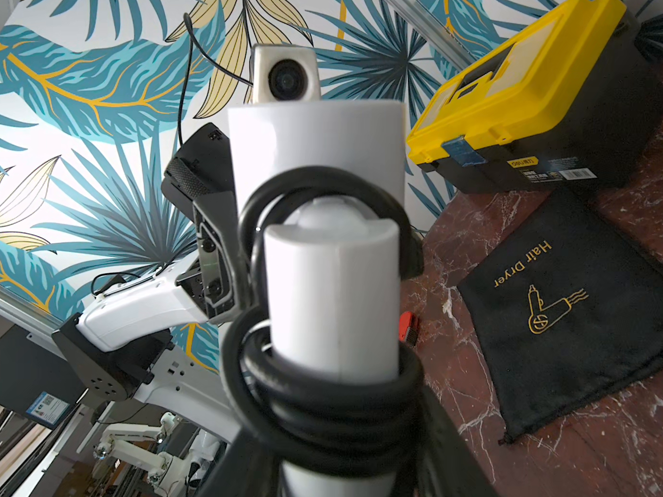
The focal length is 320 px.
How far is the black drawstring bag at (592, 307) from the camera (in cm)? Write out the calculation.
Actual size ≈ 23.0 cm
Endpoints: (542, 203), (630, 383)
Apparent size = √((630 - 542)² + (383 - 203)²) = 200 px
Distance from the camera = focal length × actual size / apparent size = 320 × 23.0 / 200 = 36.8 cm
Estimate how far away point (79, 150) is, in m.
0.682
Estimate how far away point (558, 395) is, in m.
0.323
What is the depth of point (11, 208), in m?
0.677
